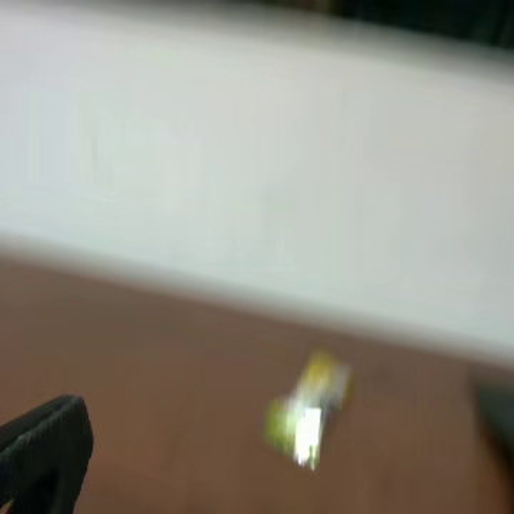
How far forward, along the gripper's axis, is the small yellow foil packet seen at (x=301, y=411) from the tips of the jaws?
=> Close to 265 mm.
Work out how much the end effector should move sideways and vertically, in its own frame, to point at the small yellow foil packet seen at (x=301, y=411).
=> Move 2 mm to the right and 258 mm down.
